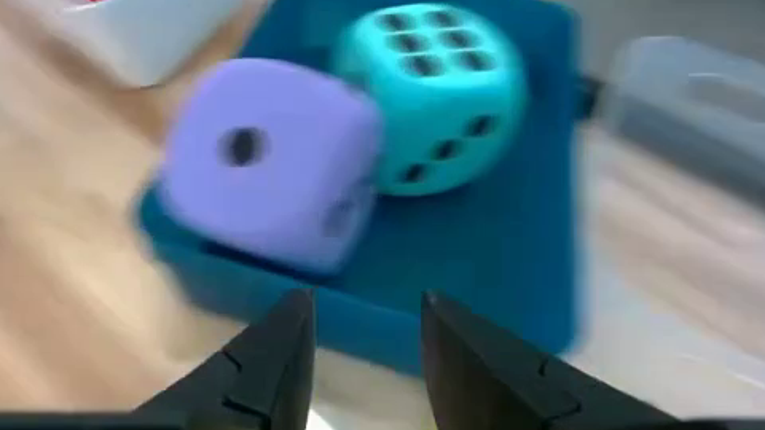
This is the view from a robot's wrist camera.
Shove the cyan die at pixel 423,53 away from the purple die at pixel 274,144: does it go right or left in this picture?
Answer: Right
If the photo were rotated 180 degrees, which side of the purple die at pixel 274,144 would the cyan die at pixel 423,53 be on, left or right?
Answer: Left
